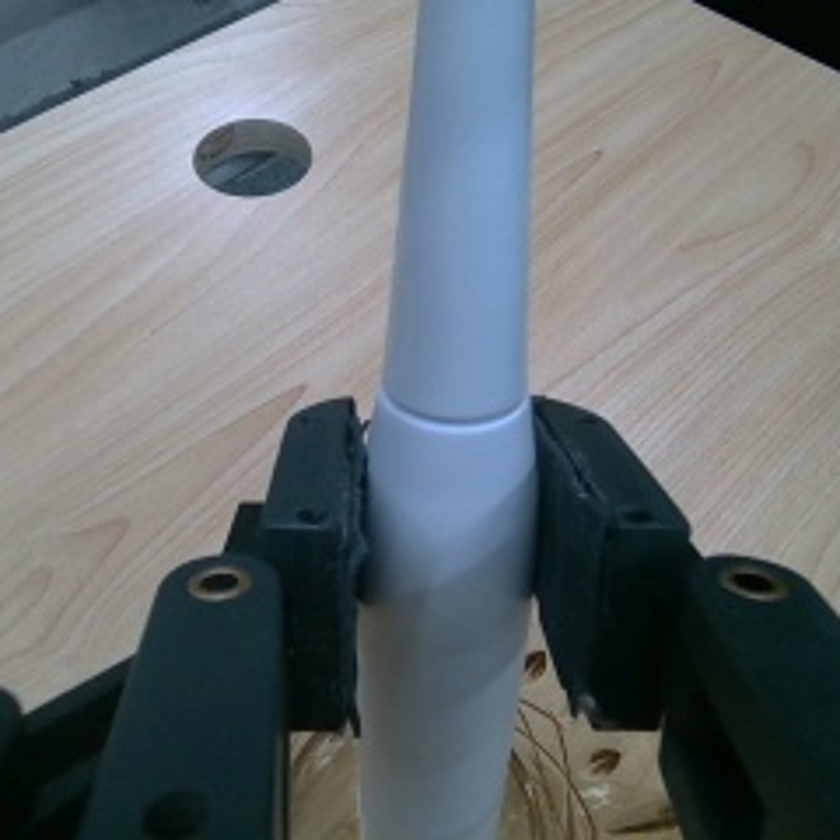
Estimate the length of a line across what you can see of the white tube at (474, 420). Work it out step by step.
Actual size ≈ 1.8 cm
Opposite edges: (377, 416), (530, 423)
Size in pixels = √((530 - 377)² + (423 - 416)²) = 153 px
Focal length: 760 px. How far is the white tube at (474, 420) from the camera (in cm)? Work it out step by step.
Distance = focal length × actual size / size in pixels = 760 × 1.8 / 153 = 8.9 cm
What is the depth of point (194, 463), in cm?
24.0
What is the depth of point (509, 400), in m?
0.086
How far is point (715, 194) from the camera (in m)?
0.314
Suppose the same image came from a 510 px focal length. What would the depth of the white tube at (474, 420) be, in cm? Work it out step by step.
Distance = focal length × actual size / size in pixels = 510 × 1.8 / 153 = 6.0 cm
